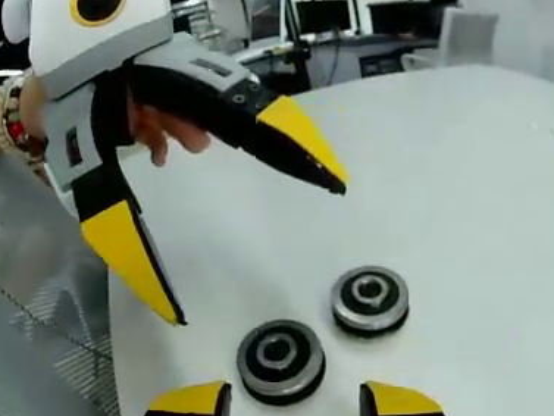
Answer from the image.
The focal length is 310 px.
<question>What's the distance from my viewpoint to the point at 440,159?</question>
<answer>29.8 centimeters</answer>
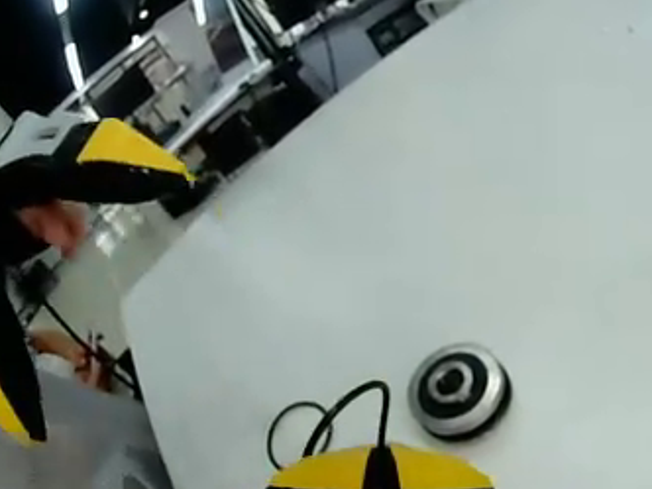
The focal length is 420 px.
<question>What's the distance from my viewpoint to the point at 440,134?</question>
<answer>36.7 centimeters</answer>
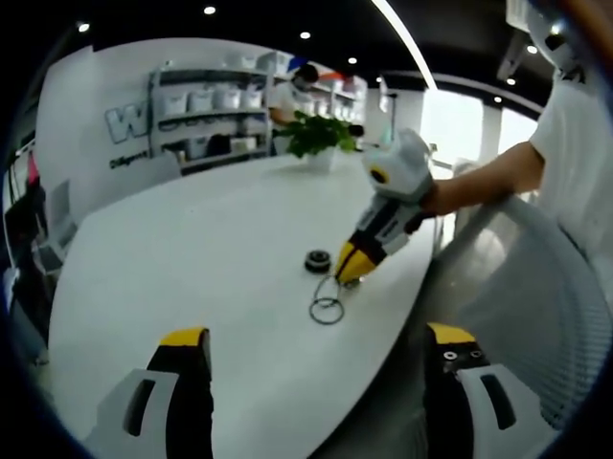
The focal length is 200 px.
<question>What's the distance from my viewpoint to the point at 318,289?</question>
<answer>27.8 centimeters</answer>
